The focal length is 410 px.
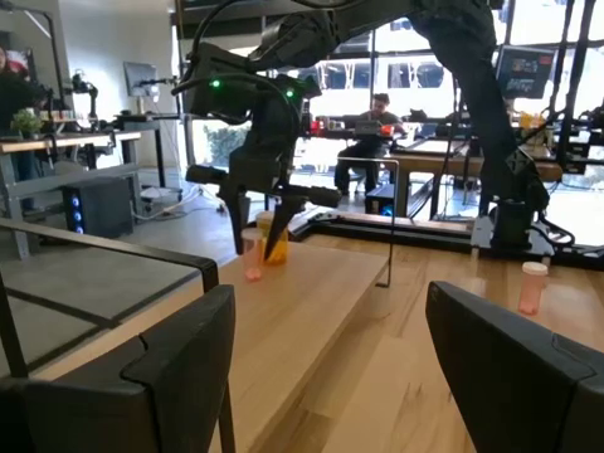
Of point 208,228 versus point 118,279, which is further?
point 208,228

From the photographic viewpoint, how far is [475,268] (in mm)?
659

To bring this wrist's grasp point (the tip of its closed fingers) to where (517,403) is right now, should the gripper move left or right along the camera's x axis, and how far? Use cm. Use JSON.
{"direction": "right", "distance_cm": 2.9}

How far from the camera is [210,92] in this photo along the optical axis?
0.419 metres

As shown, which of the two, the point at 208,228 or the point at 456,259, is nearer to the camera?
the point at 456,259

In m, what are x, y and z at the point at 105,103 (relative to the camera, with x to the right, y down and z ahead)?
(-1.871, -1.165, 3.816)

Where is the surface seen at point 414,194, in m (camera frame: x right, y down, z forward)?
(0.607, -0.173, 2.218)

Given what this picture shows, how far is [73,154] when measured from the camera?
3106mm

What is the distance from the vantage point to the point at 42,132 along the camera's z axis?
108.46 inches

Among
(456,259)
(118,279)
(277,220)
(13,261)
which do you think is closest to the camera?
(277,220)

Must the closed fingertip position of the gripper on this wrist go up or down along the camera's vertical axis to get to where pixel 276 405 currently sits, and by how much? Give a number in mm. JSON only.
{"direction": "down", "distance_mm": 109}

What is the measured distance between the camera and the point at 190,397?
72 millimetres

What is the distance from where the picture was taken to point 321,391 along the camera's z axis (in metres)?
0.373

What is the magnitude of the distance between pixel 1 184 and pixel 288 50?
3.133m

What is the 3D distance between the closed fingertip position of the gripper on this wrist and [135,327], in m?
0.341

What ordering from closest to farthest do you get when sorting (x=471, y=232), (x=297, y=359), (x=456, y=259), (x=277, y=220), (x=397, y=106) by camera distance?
(x=297, y=359) < (x=277, y=220) < (x=456, y=259) < (x=471, y=232) < (x=397, y=106)

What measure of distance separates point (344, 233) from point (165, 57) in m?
4.168

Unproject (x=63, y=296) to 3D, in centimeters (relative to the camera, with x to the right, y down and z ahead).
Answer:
(-142.1, 41.6, 237.5)

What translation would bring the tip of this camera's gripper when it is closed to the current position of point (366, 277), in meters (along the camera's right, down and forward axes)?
(0.073, 0.044, 0.404)

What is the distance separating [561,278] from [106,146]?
3.500 metres

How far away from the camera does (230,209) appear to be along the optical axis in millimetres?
473

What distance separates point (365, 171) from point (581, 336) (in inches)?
121.43

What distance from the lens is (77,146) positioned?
3.135m

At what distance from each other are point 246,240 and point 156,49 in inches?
172.13

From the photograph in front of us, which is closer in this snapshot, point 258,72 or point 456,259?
point 258,72

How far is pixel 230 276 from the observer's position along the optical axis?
51.8cm

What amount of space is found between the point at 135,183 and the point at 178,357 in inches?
147.82
